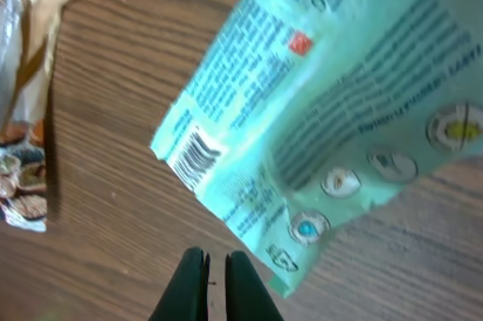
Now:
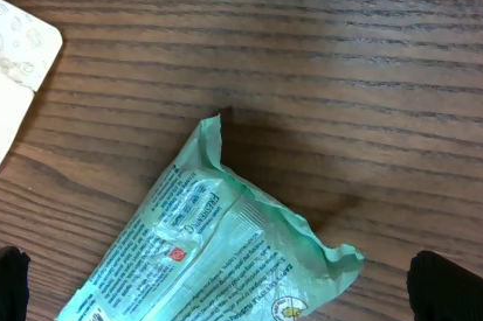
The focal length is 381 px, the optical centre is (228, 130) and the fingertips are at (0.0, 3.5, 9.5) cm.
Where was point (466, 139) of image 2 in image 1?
out of view
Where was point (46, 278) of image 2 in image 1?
[144, 110]
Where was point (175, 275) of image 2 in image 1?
[296, 76]
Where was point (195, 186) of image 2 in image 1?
out of view
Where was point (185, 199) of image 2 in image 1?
out of view
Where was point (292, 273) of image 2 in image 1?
[480, 61]
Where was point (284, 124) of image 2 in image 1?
out of view
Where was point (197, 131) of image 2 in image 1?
out of view
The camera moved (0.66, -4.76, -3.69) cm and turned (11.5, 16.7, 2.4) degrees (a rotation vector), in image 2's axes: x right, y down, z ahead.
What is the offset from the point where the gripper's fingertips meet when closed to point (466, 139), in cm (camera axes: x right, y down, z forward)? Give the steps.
In image 1: out of view, so can't triangulate
Estimated depth ≈ 14.2 cm
Right of the camera = (x − centre x) × depth / focal length = (466 − 228) × 14.2 / 381 = 8.9 cm
Down from the camera = (y − centre y) × depth / focal length = (139 − 130) × 14.2 / 381 = 0.3 cm
From the fingertips = (right, down, depth) − fingertips = (8.9, 0.3, 14.2) − (0.0, 3.5, 9.5) = (8.9, -3.2, 4.7) cm
Between the fingers? no
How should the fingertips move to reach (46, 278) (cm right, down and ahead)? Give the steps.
In image 1: (144, 110)
Lens distortion: small
Corrected for the turn = (144, 110) rotated by (-11.5, -16.7, -2.4) degrees = (14, 196)
Shift in y = 196 − 278 = -82 px
Pixels from centre = 196 − 130 = 66 px
Depth = (focal length × move down − pixels from centre × move ahead) / shift = (381 × (-4.76) − 66 × (-3.69)) / (-82) = (-1813.56 − (-243.54)) / (-82) = -1570.02 / (-82) = 19.1 cm
Right of the camera = (x − centre x) × depth / focal length = (46 − 228) × 19.1 / 381 = -9.1 cm
Down from the camera = (y − centre y) × depth / focal length = (278 − 130) × 19.1 / 381 = 7.4 cm
From the fingertips = (right, down, depth) − fingertips = (-9.1, 7.4, 19.1) − (0.0, 3.5, 9.5) = (-9.1, 3.9, 9.6) cm
Between the fingers? no
